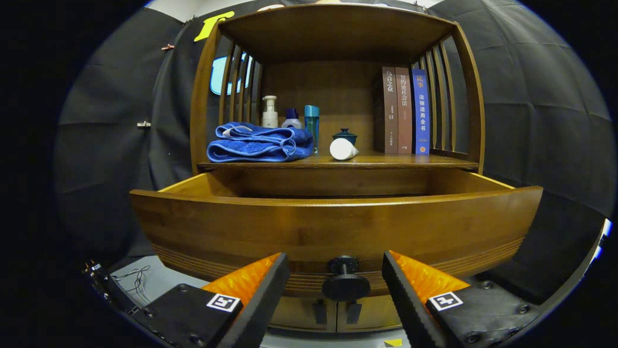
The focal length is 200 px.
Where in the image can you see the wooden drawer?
[333,229]

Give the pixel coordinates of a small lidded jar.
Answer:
(345, 135)

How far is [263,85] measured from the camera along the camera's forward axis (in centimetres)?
60.6

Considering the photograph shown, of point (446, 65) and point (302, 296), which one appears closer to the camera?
point (302, 296)

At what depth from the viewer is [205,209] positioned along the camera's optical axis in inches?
6.18

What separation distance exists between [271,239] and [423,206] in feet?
0.428

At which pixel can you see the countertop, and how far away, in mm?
(392, 161), 291 mm

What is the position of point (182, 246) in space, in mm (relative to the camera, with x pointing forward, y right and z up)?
(175, -149, -92)

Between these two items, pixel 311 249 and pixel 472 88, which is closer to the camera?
pixel 311 249

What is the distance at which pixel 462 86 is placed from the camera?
2.170 ft

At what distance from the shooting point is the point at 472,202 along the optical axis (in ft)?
0.422

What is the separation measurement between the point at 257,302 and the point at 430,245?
6.01 inches

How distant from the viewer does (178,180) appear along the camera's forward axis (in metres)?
1.036

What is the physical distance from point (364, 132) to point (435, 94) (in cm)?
26.9

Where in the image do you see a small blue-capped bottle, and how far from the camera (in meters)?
(291,119), 0.519 meters

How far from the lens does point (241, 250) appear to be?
0.532ft

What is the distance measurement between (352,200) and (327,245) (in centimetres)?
4.8

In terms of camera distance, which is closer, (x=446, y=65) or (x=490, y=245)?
(x=490, y=245)

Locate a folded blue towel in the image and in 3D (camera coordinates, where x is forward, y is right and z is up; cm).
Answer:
(258, 143), at (31.7, -8.5, 5.8)

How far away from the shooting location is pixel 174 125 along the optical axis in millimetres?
964

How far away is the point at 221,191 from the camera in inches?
14.56

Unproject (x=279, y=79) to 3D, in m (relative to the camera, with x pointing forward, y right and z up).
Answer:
(0.597, -0.113, 0.373)
